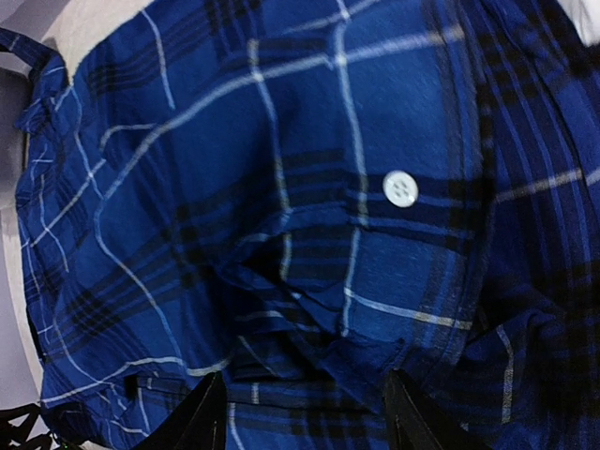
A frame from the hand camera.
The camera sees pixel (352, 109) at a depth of 0.114 metres.
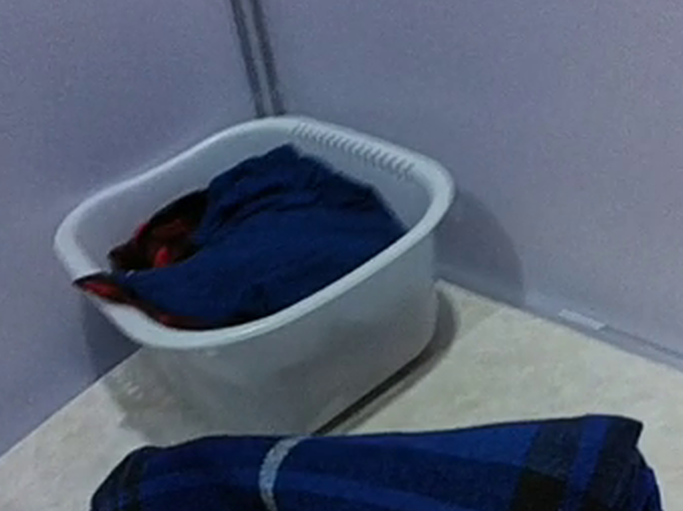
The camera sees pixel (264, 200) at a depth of 0.693 metres.
